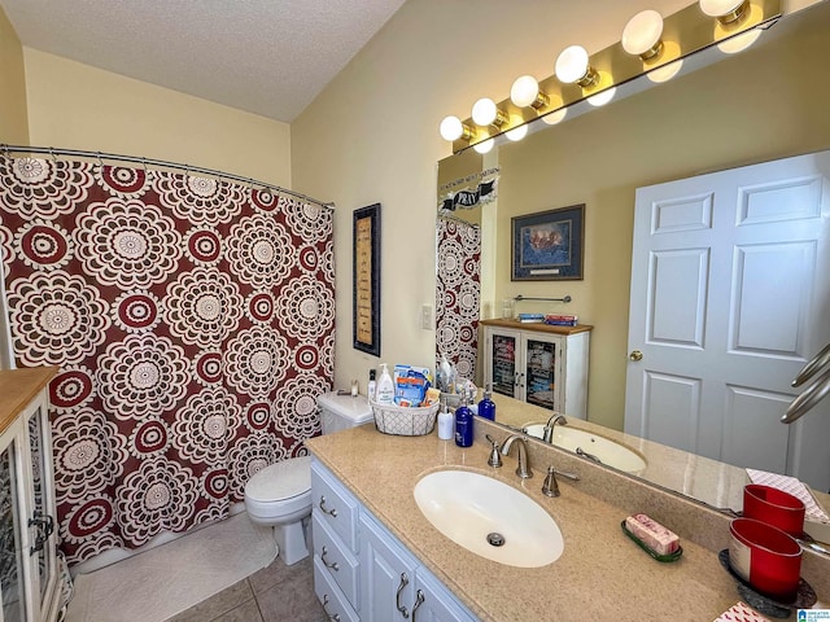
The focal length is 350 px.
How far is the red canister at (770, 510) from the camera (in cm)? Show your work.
Edge pixels: (743, 494), (804, 520)
True span ≈ 13.5 cm
Apparent span = √((804 - 743)² + (520 - 494)²) = 66 px
Depth = focal length · true span / apparent span = 350 · 13.5 / 66 = 71.6 cm
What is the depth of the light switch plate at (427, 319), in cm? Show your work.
Edge pixels: (427, 304), (427, 330)
True span ≈ 12.3 cm
Apparent span = 330 - 304 = 26 px
Depth = focal length · true span / apparent span = 350 · 12.3 / 26 = 165.6 cm
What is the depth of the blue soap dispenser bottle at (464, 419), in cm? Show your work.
Edge pixels: (464, 398), (464, 447)
True span ≈ 18.3 cm
Apparent span = 447 - 398 = 49 px
Depth = focal length · true span / apparent span = 350 · 18.3 / 49 = 130.7 cm
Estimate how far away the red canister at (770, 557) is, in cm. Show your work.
Edge pixels: (766, 524), (766, 595)
True span ≈ 13.1 cm
Apparent span = 595 - 524 = 71 px
Depth = focal length · true span / apparent span = 350 · 13.1 / 71 = 64.6 cm
